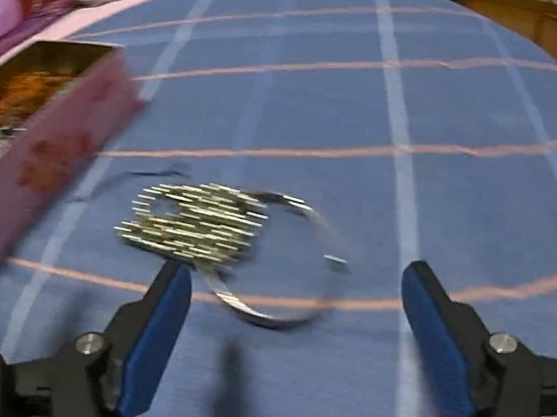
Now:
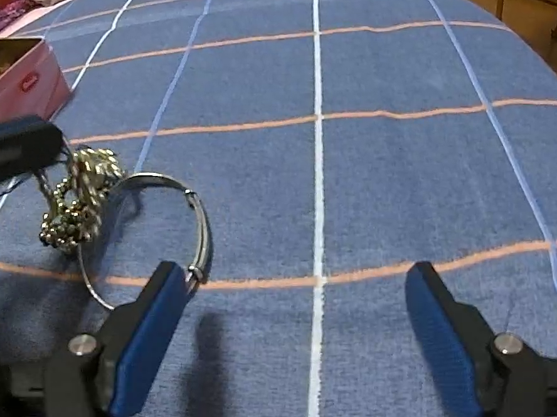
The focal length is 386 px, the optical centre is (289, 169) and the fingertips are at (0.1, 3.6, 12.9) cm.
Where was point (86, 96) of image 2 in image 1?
[159, 108]
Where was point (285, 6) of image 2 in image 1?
[356, 34]
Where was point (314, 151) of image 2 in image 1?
[393, 180]
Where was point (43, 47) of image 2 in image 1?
[116, 56]
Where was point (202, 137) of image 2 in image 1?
[285, 159]
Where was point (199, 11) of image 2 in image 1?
[269, 31]
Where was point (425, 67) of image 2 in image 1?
[493, 105]
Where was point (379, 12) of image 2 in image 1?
[447, 48]
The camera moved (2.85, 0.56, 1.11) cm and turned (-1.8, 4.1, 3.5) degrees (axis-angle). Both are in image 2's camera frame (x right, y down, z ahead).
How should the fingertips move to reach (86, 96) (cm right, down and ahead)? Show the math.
In image 1: (159, 108)
Lens distortion: too large to triangulate
Estimated depth ≈ 24.3 cm
Right of the camera ≈ -14.4 cm
Down from the camera ≈ -5.2 cm
From the fingertips = (right, down, depth) - fingertips = (-14.4, -5.2, 24.3) - (0.1, 3.6, 12.9) = (-14.5, -8.8, 11.4) cm
Between the fingers? no
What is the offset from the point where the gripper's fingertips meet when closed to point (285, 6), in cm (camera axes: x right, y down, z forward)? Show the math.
In image 1: (356, 34)
Lens distortion: too large to triangulate
Estimated depth ≈ 28.6 cm
Right of the camera ≈ -0.4 cm
Down from the camera ≈ -12.9 cm
From the fingertips = (right, down, depth) - fingertips = (-0.4, -12.9, 28.6) - (0.1, 3.6, 12.9) = (-0.5, -16.5, 15.7) cm
Between the fingers? no
